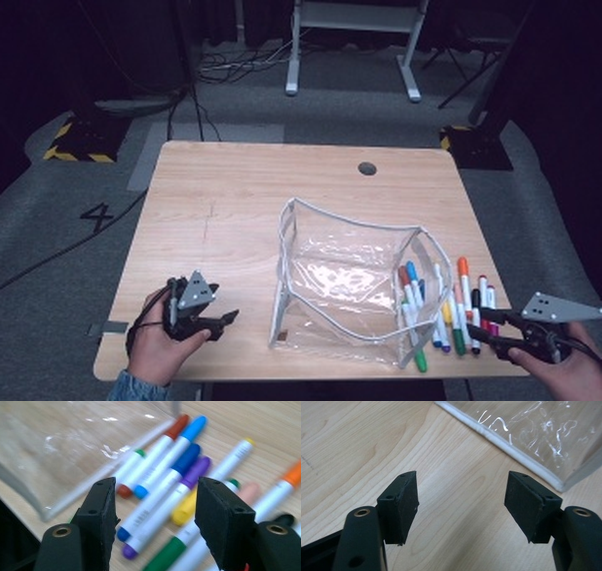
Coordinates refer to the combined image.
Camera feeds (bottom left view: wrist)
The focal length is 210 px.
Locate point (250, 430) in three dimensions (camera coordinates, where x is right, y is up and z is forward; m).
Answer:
(0.125, 0.070, 0.272)

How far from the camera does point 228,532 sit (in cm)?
7.2

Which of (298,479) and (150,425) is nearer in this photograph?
(298,479)

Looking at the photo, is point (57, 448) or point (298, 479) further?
point (57, 448)

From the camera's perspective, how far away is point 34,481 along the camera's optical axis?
23.5cm

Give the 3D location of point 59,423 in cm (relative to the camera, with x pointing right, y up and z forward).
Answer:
(-12.4, 8.5, 27.9)

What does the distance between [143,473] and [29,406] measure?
0.213 metres

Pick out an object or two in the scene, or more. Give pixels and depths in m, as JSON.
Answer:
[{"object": "purple marker", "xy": [167, 508], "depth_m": 0.205}, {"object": "green-capped marker", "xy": [167, 559], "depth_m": 0.183}, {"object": "blue marker", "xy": [162, 490], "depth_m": 0.214}]

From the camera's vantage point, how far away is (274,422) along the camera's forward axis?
27.8cm

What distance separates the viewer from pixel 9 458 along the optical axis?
250 millimetres

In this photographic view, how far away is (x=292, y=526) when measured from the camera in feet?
0.668

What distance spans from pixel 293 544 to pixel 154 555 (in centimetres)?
13.6

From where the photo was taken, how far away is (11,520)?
29.0 centimetres

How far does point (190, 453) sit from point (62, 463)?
0.149 metres

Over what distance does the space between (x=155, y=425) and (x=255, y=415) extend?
135mm

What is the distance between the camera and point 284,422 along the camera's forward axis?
278 mm

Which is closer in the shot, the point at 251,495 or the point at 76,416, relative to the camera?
the point at 251,495

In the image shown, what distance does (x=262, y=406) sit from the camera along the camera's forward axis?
293 millimetres
